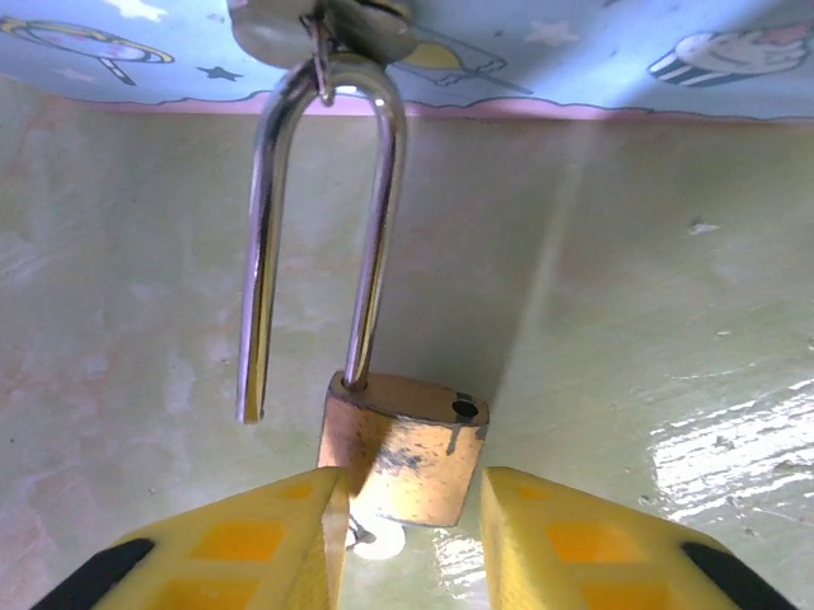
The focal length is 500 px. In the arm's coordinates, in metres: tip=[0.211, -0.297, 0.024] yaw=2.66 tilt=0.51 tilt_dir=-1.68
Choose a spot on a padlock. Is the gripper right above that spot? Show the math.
Padlock: pixel (405, 435)
Going straight down, the gripper lands at: (412, 460)
Error right in the picture ≈ 0.000 m
Error up in the picture ≈ 0.007 m
Picture right, in the arm's axes = (cos(yaw), sin(yaw)) = (cos(2.66), sin(2.66)) = (-0.886, 0.463)
Picture up, in the arm's axes = (-sin(yaw), cos(yaw)) = (-0.463, -0.886)
Move = error right × picture right + error up × picture up = 0.000 × (-0.886, 0.463) + 0.007 × (-0.463, -0.886) = (-0.003, -0.006) m
Target = tip + move = (0.211, -0.297) + (-0.003, -0.006) = (0.208, -0.303) m
Length of the move = √((-0.003)² + (-0.006)²) = 0.007 m
Lined up (within 0.02 m)? 0.007 < 0.02, so yes
